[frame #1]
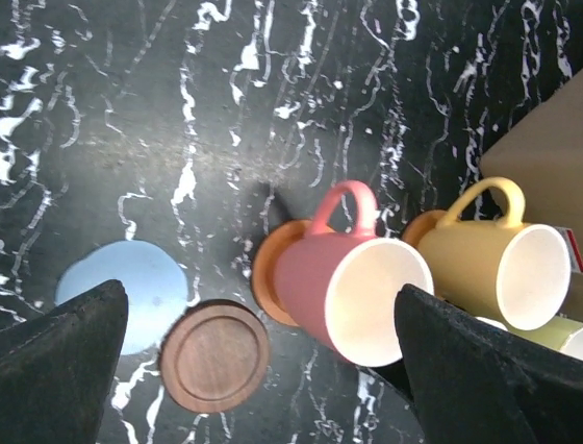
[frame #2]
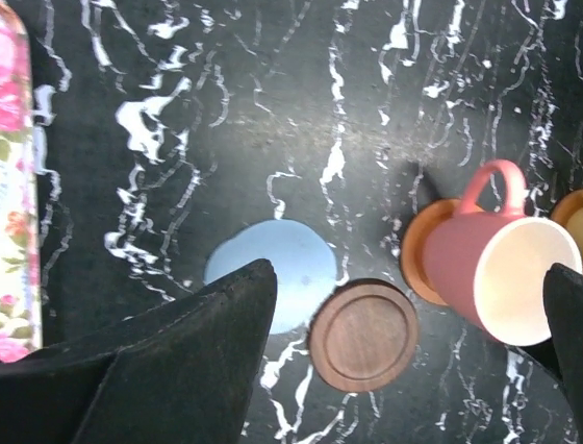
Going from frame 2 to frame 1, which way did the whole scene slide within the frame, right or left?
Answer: left
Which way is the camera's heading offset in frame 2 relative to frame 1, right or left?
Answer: left
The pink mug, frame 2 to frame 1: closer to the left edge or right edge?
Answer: left edge
